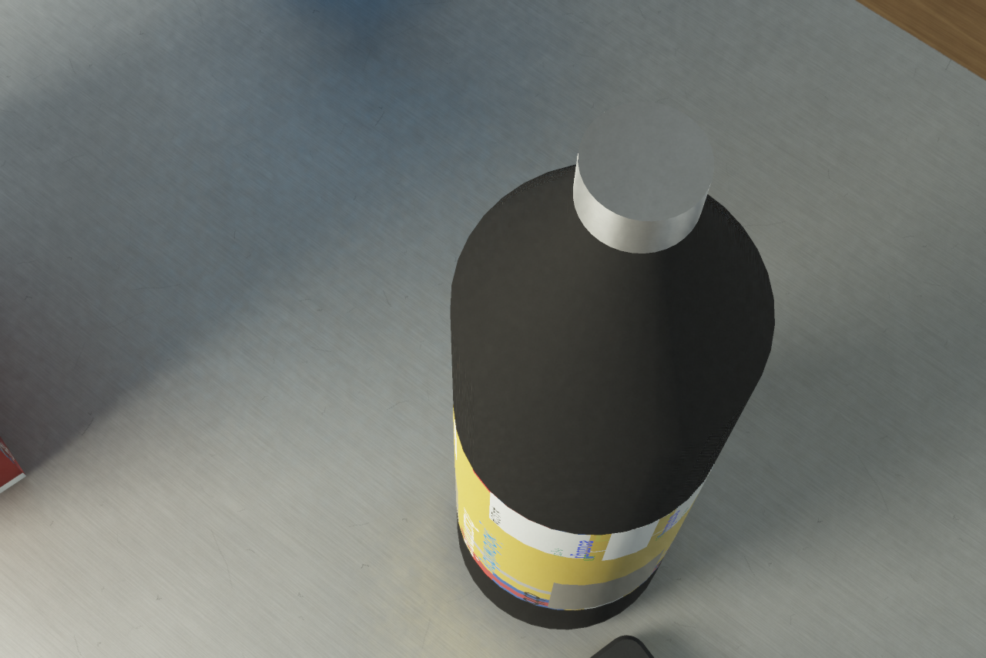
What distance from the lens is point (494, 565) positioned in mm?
522

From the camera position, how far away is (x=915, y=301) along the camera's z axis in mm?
638

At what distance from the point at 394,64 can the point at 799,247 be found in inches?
8.38

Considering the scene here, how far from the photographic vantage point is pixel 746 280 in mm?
360

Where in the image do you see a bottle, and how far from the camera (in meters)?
[599, 366], 0.345 meters

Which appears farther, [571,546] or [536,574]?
[536,574]

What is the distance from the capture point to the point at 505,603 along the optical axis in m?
0.566

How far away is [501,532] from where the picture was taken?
0.471 metres

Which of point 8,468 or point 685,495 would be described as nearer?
point 685,495

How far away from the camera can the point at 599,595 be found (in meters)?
0.521

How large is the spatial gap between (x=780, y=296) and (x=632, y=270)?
1.080 ft

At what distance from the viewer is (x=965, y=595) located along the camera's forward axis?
1.924 ft

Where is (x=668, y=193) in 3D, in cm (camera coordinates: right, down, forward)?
(3.8, -2.9, 30.5)

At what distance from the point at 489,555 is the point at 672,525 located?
0.080m

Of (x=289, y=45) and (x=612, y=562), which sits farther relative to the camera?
(x=289, y=45)

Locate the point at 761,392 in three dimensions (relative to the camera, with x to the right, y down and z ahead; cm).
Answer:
(11.8, 2.8, 62.0)

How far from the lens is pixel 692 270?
33.2cm

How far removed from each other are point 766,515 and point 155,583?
25.8 centimetres
